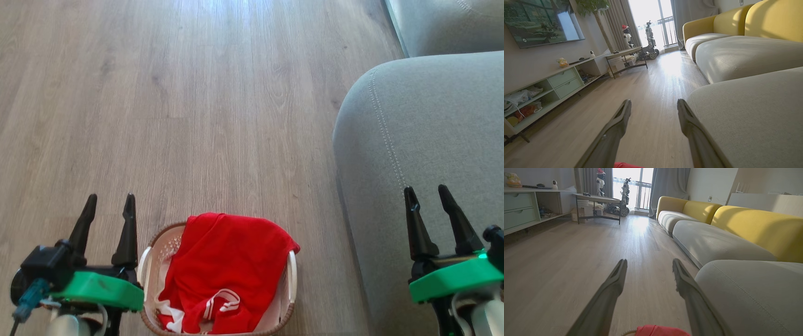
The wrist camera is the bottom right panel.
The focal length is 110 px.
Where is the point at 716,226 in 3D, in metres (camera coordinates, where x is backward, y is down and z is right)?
(-1.680, -0.326, 0.951)

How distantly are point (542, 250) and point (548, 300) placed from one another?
710 mm

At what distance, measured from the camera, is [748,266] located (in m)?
0.553

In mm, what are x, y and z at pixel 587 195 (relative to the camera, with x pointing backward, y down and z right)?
(-2089, -987, -1205)

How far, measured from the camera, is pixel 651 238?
1.796 m

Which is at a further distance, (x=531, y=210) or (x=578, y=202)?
(x=578, y=202)

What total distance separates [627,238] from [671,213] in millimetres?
1243

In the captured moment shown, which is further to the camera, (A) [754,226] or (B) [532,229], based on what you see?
(B) [532,229]

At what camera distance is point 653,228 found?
243.4 cm

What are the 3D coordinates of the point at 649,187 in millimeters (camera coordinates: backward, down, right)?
(-3783, -2043, -115)

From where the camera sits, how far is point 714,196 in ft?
7.516

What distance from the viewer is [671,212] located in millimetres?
2465

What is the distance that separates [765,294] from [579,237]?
1.747 meters

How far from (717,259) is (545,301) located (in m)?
1.139

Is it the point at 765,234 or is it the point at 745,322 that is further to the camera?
the point at 765,234

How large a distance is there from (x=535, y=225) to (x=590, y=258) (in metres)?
1.346

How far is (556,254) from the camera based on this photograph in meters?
1.037

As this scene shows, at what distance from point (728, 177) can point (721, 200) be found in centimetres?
40.0

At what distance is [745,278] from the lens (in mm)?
461

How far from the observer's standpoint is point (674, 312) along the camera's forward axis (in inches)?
25.97

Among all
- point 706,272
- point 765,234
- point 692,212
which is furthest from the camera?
point 692,212

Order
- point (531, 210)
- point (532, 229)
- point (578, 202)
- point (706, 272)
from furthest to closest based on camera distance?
point (578, 202) → point (532, 229) → point (531, 210) → point (706, 272)

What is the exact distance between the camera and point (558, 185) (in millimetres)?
2023
